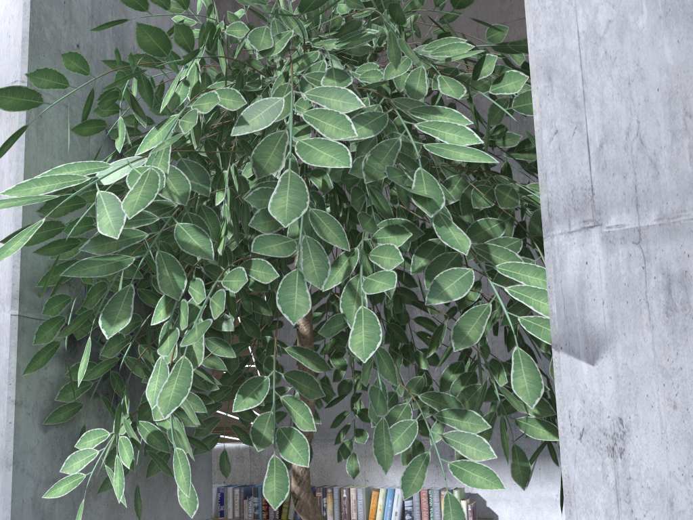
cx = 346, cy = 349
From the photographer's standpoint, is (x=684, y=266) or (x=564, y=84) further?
(x=564, y=84)

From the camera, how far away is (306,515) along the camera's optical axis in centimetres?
94

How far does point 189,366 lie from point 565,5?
533mm

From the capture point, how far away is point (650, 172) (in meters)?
0.57

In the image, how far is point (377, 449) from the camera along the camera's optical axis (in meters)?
0.63

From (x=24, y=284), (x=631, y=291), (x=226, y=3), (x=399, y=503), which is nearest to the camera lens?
(x=631, y=291)

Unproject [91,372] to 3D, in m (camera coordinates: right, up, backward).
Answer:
(-0.33, -0.03, -0.77)

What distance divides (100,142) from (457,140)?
70cm

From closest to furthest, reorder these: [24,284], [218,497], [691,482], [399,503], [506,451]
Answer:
[691,482]
[506,451]
[24,284]
[399,503]
[218,497]

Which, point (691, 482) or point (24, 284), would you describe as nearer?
point (691, 482)

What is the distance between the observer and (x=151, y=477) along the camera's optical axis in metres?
1.11

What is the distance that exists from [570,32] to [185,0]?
55 centimetres

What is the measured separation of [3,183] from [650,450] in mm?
944

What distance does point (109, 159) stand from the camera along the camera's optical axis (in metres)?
0.99

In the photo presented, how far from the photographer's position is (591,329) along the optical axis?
571 millimetres

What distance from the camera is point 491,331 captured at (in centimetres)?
398

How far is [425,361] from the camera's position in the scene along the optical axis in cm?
117

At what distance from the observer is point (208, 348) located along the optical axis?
1030mm

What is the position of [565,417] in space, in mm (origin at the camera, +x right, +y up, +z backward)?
(211, -65, -571)

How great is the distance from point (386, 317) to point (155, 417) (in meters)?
0.67

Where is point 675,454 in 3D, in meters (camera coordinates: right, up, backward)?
(0.30, -0.09, -0.53)

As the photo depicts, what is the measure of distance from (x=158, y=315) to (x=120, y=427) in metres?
0.19

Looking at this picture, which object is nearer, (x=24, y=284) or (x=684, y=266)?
(x=684, y=266)
